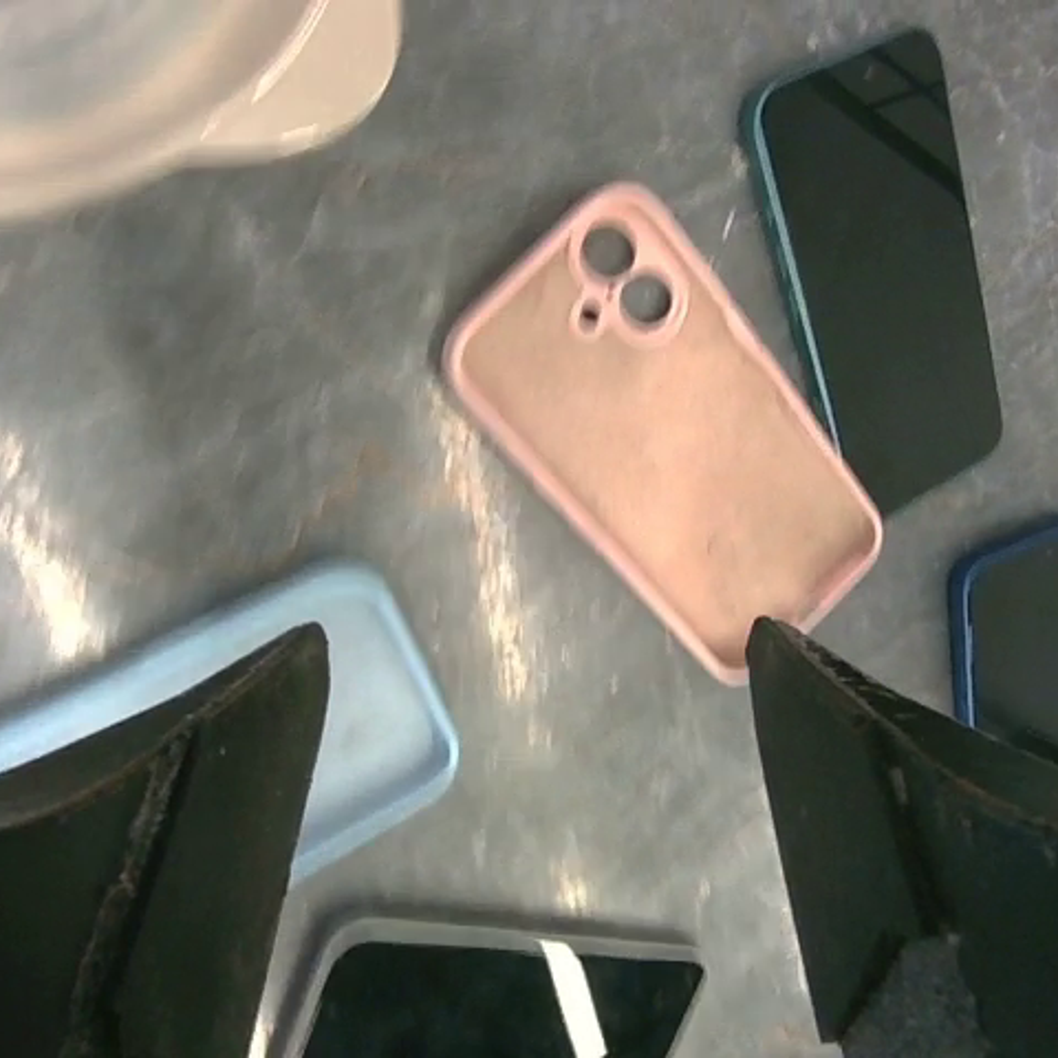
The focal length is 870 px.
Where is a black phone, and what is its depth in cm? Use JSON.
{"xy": [849, 137], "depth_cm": 25.9}
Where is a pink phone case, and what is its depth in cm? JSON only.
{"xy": [668, 435], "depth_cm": 26.7}
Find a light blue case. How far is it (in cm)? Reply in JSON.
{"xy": [389, 754], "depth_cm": 25.7}
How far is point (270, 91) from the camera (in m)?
0.18
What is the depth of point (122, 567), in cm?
21.7
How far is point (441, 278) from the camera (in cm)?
23.1
